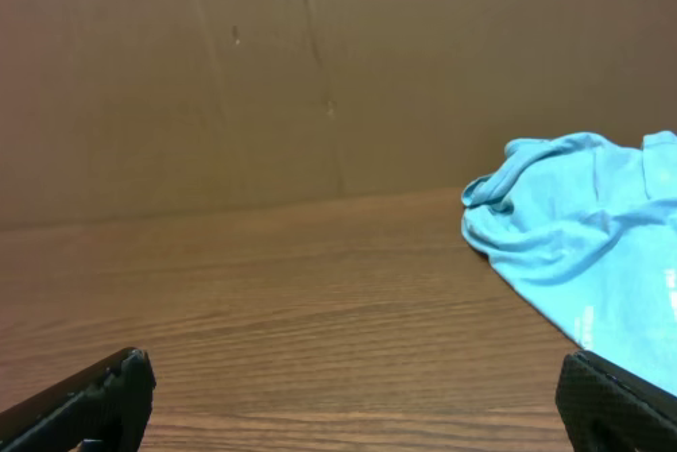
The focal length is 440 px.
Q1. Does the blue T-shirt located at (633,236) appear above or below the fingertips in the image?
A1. Above.

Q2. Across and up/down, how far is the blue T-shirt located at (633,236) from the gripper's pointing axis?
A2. Right by 9.1 in; down by 3.9 in.

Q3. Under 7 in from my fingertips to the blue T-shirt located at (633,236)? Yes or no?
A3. No.

